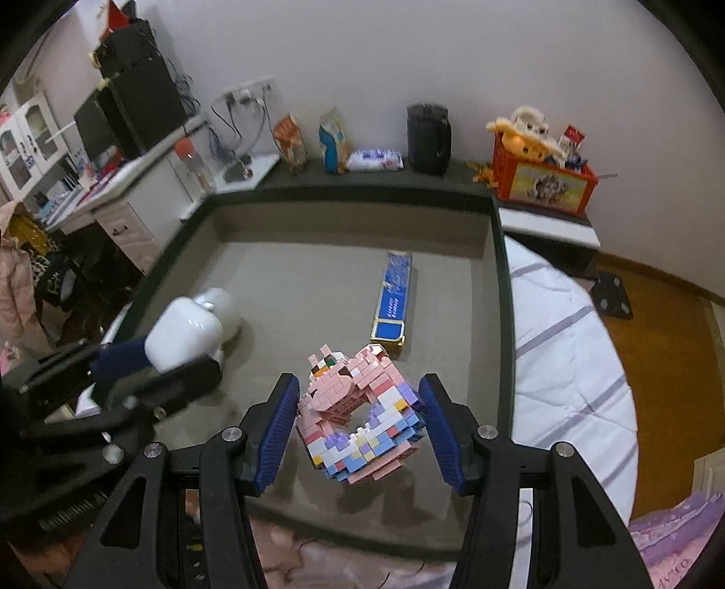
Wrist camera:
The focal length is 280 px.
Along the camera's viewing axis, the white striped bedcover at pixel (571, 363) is sixteen centimetres out.
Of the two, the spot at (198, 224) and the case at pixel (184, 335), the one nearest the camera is the case at pixel (184, 335).
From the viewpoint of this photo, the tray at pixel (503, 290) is fifteen centimetres away.
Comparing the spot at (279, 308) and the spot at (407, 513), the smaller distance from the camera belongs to the spot at (407, 513).
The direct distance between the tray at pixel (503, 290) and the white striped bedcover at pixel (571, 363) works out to nine centimetres.
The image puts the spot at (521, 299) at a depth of nineteen centimetres.
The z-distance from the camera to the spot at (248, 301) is twenty-three centimetres.
